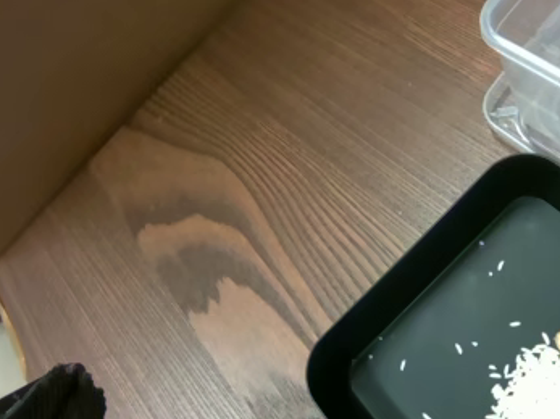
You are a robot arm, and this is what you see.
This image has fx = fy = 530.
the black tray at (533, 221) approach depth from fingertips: 21 centimeters.
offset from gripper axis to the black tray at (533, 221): 11 centimeters right / 8 centimeters down.
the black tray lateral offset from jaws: 11 centimeters right.
